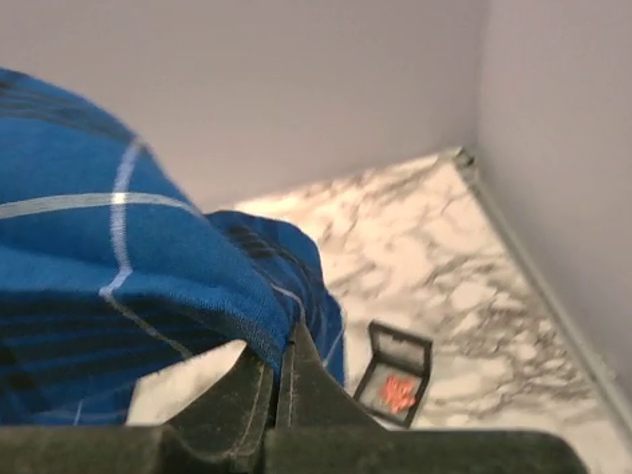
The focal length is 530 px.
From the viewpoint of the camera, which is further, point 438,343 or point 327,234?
point 327,234

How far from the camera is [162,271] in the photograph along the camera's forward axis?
130 millimetres

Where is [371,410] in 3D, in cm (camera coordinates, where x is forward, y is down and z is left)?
(57.1, 19.2, -6.1)

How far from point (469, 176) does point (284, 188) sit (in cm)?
28.9

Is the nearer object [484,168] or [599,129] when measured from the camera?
[599,129]

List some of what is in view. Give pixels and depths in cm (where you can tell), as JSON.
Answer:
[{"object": "salmon-red brooch", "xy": [401, 392], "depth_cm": 57.2}, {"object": "clothing", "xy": [74, 252]}]

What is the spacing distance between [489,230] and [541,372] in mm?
218

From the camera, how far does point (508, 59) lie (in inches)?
27.09

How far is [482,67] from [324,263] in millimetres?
358

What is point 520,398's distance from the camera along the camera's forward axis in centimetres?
56.4

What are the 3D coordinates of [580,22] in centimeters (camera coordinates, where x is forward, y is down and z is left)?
(53.2, -21.1, -26.1)

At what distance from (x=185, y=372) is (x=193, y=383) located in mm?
20

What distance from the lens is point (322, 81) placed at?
0.725 meters

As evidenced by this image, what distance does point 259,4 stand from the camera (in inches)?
25.15

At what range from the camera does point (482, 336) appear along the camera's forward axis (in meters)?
0.620

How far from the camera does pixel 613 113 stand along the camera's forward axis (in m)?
0.511

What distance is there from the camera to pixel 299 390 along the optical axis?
0.093 meters

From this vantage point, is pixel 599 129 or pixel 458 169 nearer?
pixel 599 129
